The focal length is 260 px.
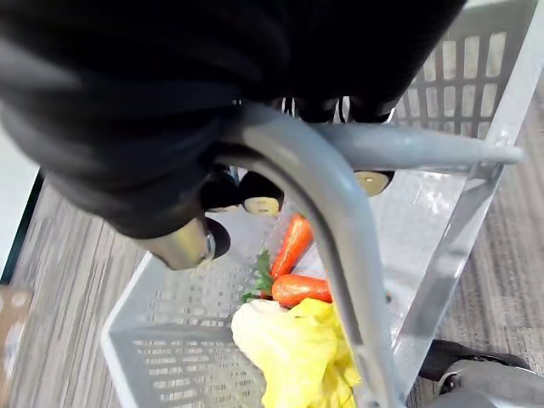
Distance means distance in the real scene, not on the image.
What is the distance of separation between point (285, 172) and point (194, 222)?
0.105 ft

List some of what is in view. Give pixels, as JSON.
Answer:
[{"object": "yellow vegetable", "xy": [297, 353]}]

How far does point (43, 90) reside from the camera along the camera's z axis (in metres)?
0.038

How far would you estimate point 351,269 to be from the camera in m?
0.069

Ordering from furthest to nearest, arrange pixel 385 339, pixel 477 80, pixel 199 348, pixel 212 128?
pixel 199 348, pixel 477 80, pixel 385 339, pixel 212 128

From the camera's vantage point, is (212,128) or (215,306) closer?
(212,128)

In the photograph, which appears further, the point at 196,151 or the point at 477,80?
the point at 477,80

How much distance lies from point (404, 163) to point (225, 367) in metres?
0.322

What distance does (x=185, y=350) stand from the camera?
303mm

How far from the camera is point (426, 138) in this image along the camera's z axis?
0.286ft

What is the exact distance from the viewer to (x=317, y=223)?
0.215 feet

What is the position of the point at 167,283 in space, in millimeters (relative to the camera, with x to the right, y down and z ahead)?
(-114, 81, 299)

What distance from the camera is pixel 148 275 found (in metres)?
0.283

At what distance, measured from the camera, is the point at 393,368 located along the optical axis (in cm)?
10.8

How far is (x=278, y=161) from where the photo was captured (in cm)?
5.9

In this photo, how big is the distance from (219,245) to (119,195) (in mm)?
56

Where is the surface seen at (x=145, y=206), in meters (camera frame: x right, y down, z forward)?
(-0.028, -0.002, 0.060)

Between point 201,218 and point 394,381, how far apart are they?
0.116 metres
